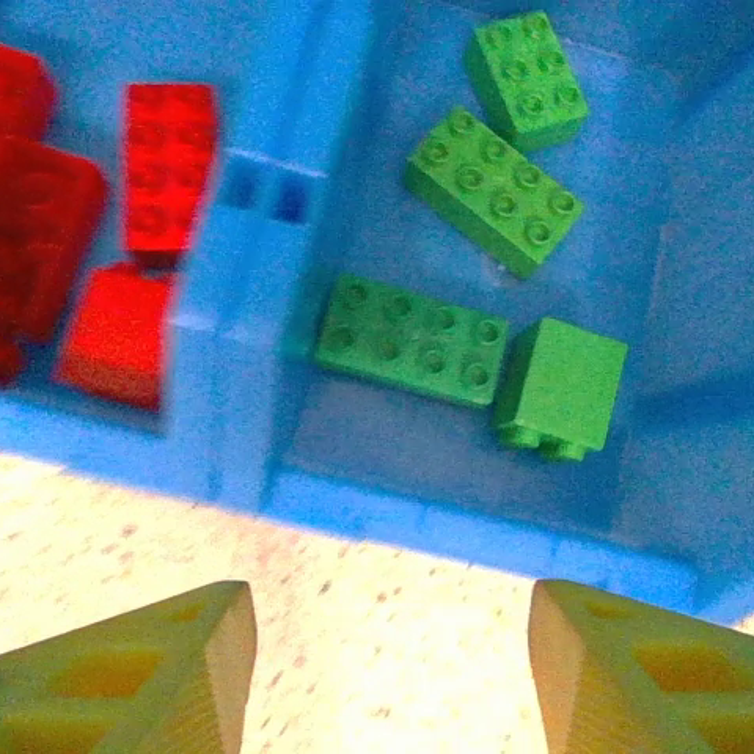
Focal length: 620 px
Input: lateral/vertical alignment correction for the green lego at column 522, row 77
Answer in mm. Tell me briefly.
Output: 52 millimeters right and 74 millimeters up.
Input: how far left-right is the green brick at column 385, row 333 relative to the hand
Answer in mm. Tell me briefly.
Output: From here, 1 millimeter left.
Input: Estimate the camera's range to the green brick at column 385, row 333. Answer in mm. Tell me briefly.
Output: I'd say 214 millimeters.
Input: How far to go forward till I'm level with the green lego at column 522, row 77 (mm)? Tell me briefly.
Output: It's 197 millimeters.
